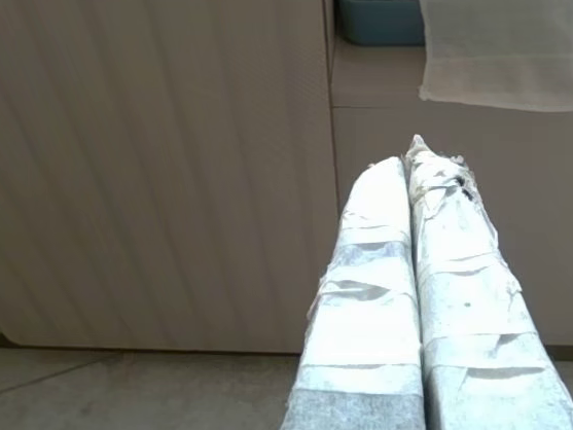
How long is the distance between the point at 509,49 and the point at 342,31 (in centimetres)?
14.0

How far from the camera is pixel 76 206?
614 mm

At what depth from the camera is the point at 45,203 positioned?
614 mm

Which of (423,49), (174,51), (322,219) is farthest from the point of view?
(322,219)

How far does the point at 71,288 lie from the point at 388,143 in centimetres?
38.0

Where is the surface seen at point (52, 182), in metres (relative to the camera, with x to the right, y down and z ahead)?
(-0.203, -0.028, 0.594)

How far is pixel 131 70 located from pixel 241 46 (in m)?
0.087

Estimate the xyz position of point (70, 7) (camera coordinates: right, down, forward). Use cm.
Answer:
(-14.6, -14.0, 45.9)

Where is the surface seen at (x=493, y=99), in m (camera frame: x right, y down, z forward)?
(0.151, -0.084, 0.470)

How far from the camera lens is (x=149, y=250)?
0.649 meters

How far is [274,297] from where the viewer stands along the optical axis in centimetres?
68.3

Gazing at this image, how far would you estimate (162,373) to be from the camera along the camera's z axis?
0.814m

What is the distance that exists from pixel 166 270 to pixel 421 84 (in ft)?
1.047

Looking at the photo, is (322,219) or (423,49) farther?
(322,219)

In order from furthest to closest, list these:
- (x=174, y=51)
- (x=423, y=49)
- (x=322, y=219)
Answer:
(x=322, y=219)
(x=423, y=49)
(x=174, y=51)

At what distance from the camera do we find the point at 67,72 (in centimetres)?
50.1

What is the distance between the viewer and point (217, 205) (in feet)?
1.933

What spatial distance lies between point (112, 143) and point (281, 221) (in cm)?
15.7

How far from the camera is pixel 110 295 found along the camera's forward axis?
28.08 inches

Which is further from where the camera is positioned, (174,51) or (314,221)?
(314,221)

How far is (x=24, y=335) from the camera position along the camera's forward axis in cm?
79.2

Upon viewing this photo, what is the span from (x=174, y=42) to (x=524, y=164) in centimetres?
29.1
